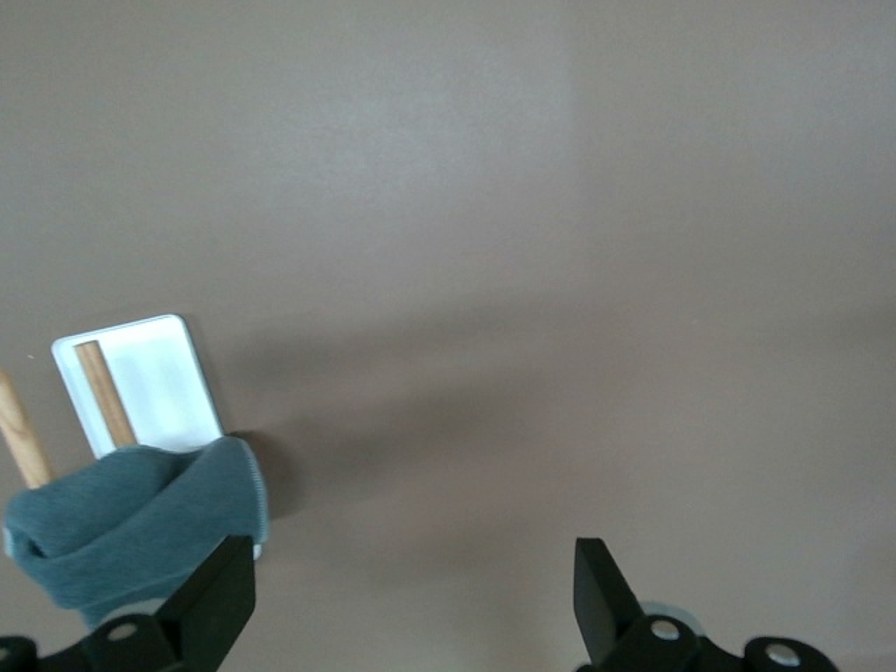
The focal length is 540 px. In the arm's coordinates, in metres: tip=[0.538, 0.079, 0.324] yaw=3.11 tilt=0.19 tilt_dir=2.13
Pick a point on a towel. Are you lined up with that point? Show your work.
Towel: pixel (126, 525)
Spot straight below the gripper: (401, 324)
Offset right in the image ≈ -0.194 m
Offset up in the image ≈ -0.105 m
Image right, in the arm's axes = (cos(yaw), sin(yaw)) = (cos(3.11), sin(3.11)) = (-1.000, 0.032)
Image up, in the arm's axes = (-sin(yaw), cos(yaw)) = (-0.032, -1.000)
Move = offset right × image right + offset up × image up = -0.194 × (-1.000, 0.032) + (-0.105) × (-0.032, -1.000) = (0.197, 0.099) m
Goal = tip + move = (0.538, 0.079) + (0.197, 0.099) = (0.735, 0.178) m
Distance to move = √(0.197² + 0.099²) = 0.220 m
Lined up (within 0.02 m)? 0.220 ≥ 0.02, so no
